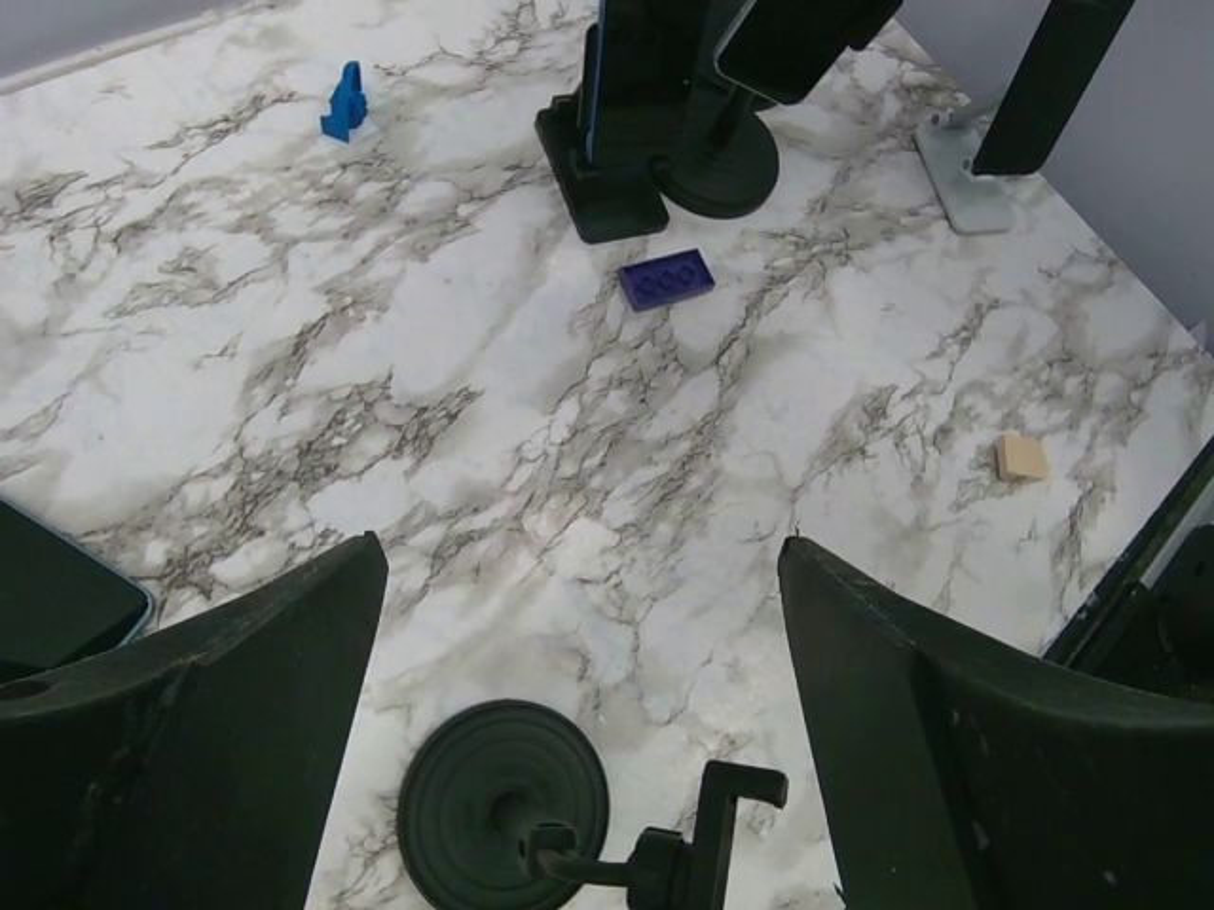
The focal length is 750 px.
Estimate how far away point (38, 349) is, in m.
0.42
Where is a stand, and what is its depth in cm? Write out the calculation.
Position in the image: (975, 203)
Endpoints: (958, 109), (972, 234)
Span in pixels = sqrt((972 - 958)**2 + (234 - 109)**2) = 126 px
Actual span ~ 11.1 cm
Distance = focal length * actual span / span in pixels = 750 * 11.1 / 126 = 66.1 cm
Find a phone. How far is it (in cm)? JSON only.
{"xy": [69, 607], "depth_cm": 37.2}
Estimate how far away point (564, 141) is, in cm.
53.3
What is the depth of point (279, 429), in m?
0.43
